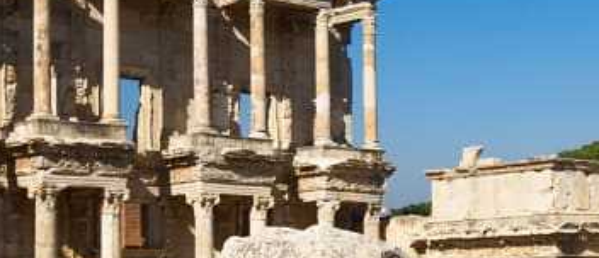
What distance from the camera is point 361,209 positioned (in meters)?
36.6

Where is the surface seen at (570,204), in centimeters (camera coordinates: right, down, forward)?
(526, 147, 2690)

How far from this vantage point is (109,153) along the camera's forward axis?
31.4 m

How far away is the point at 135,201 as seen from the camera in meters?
34.0

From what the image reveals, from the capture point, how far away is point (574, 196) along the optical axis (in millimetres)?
27010

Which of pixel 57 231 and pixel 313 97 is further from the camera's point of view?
pixel 313 97

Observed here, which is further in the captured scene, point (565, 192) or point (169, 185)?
point (169, 185)

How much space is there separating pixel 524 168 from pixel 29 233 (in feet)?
38.8

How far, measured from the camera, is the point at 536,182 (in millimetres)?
27199

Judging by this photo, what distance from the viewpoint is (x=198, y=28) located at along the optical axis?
34.0 m

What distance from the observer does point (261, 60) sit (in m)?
35.2

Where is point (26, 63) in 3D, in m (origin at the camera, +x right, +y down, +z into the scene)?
(-6.25, -1.50, 32.90)

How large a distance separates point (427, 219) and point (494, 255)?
2.53 metres

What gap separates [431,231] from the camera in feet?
95.1

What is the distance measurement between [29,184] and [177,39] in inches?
274

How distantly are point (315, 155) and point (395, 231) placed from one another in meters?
4.08

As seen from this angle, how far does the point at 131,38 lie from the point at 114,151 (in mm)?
4713

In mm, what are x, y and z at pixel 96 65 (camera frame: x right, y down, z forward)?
(-4864, -1527, 34264)

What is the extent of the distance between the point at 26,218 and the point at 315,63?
944 cm

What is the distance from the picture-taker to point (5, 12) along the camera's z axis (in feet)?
108

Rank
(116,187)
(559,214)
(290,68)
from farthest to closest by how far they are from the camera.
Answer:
(290,68)
(116,187)
(559,214)

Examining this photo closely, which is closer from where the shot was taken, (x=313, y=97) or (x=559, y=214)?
(x=559, y=214)

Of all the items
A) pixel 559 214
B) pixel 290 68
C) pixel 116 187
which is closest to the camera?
pixel 559 214
